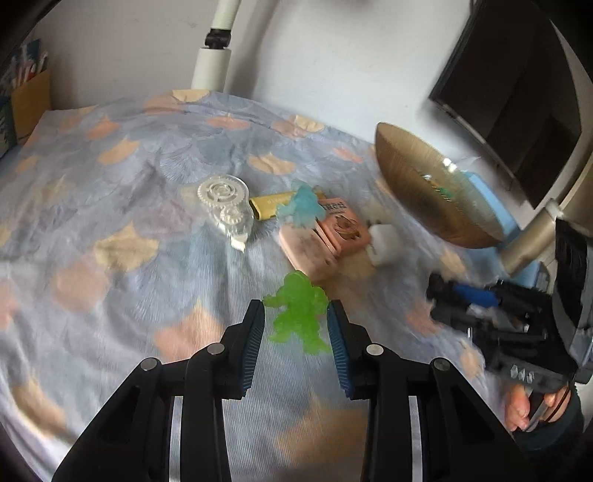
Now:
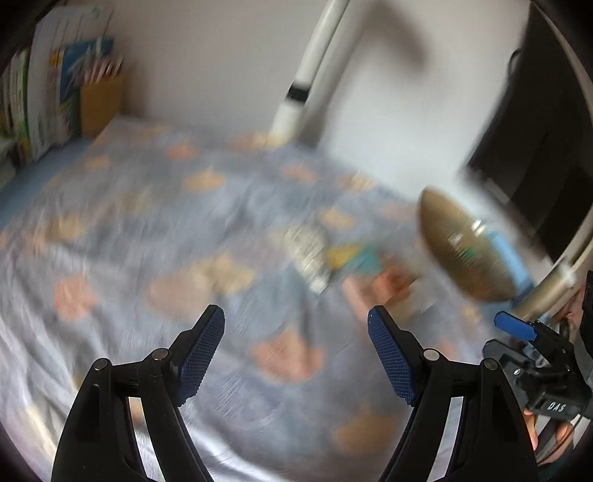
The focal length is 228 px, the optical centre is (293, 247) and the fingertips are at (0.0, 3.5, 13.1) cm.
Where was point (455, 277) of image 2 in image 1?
[428, 221]
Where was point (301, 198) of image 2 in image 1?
[225, 148]
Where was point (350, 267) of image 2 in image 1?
[281, 216]
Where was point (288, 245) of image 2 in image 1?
[200, 201]
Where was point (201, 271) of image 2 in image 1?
[101, 251]
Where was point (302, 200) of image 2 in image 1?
[227, 149]
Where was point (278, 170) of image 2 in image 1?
[198, 122]
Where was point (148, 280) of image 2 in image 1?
[54, 272]
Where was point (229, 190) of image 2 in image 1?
[140, 154]
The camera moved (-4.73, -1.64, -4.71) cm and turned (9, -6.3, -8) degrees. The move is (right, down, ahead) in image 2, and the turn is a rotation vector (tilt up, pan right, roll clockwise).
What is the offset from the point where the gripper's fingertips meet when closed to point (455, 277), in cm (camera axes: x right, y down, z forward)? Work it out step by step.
Same point in image 1: (428, 221)
Lens distortion: too large to triangulate
Depth by eye ≈ 26.0 cm
Right of the camera ≈ 22.8 cm
Down from the camera ≈ 4.1 cm
From the fingertips = (right, down, depth) - fingertips = (22.8, 4.1, 26.0) - (0.0, 3.5, 13.1) = (22.8, 0.6, 12.9) cm
Between the fingers? no
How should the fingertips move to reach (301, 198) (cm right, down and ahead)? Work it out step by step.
Same point in image 1: (225, 148)
Lens distortion: too large to triangulate
Depth by eye ≈ 29.6 cm
Right of the camera = (x - centre x) · depth / focal length = (301 - 293) · 29.6 / 228 = 1.0 cm
Down from the camera = (y - centre y) · depth / focal length = (198 - 247) · 29.6 / 228 = -6.4 cm
From the fingertips = (right, down, depth) - fingertips = (1.0, -6.4, 29.6) - (0.0, 3.5, 13.1) = (1.0, -9.9, 16.5) cm
Between the fingers? no
